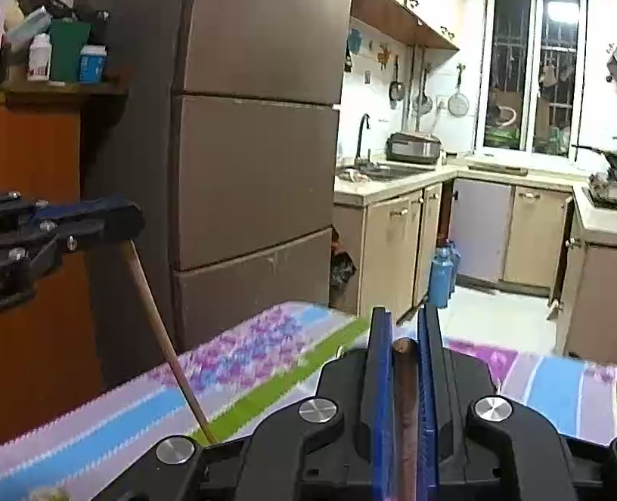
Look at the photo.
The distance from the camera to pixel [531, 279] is 2.760 m.
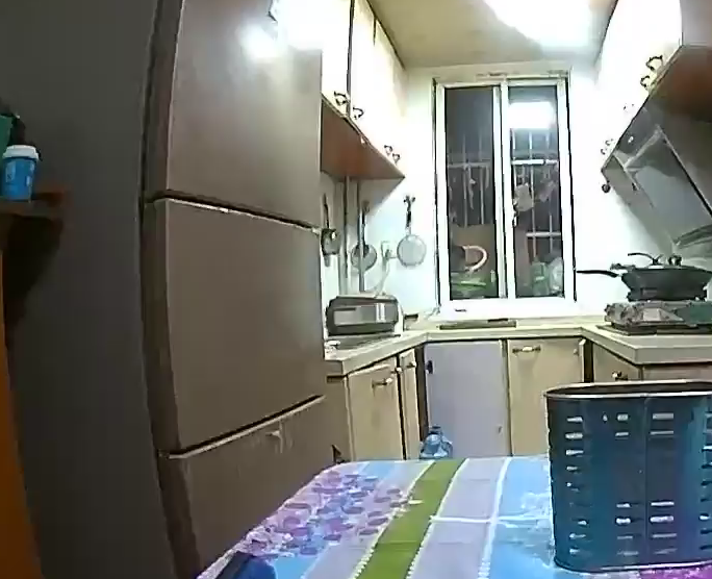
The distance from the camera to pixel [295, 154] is 1.239 m.
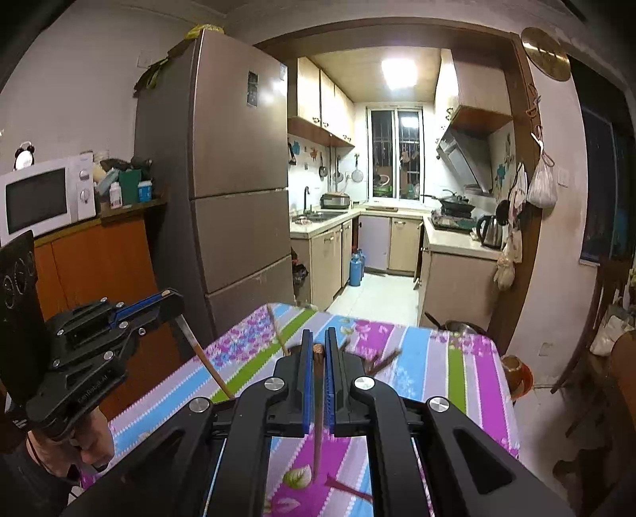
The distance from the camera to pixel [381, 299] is 2.376 m.
